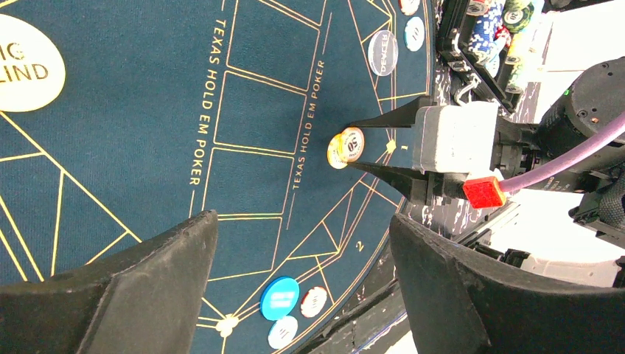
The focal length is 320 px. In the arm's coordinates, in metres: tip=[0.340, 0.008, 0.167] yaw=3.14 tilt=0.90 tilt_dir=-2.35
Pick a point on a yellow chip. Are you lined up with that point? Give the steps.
Yellow chip: pixel (334, 161)
Where the gripper would land, going straight down: (185, 163)
Error right in the image ≈ 0.167 m
Error up in the image ≈ -0.023 m
Image right, in the arm's axes = (cos(yaw), sin(yaw)) = (cos(3.14), sin(3.14)) = (-1.000, 0.002)
Image up, in the arm's axes = (-sin(yaw), cos(yaw)) = (-0.002, -1.000)
Move = error right × image right + error up × image up = 0.167 × (-1.000, 0.002) + (-0.023) × (-0.002, -1.000) = (-0.167, 0.023) m
New position = tip + move = (0.340, 0.008) + (-0.167, 0.023) = (0.173, 0.031) m
Length of the move = √((-0.167)² + 0.023²) = 0.169 m
Lined up (within 0.02 m)? 0.169 ≥ 0.02, so no
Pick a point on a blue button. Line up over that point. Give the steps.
Blue button: pixel (281, 295)
Where the gripper would land, going straight down: (185, 163)
Error right in the image ≈ 0.087 m
Error up in the image ≈ -0.162 m
Image right, in the arm's axes = (cos(yaw), sin(yaw)) = (cos(3.14), sin(3.14)) = (-1.000, 0.002)
Image up, in the arm's axes = (-sin(yaw), cos(yaw)) = (-0.002, -1.000)
Move = error right × image right + error up × image up = 0.087 × (-1.000, 0.002) + (-0.162) × (-0.002, -1.000) = (-0.087, 0.162) m
New position = tip + move = (0.340, 0.008) + (-0.087, 0.162) = (0.253, 0.170) m
Length of the move = √((-0.087)² + 0.162²) = 0.184 m
Lined up to begin with (within 0.02 m)? 0.184 ≥ 0.02, so no
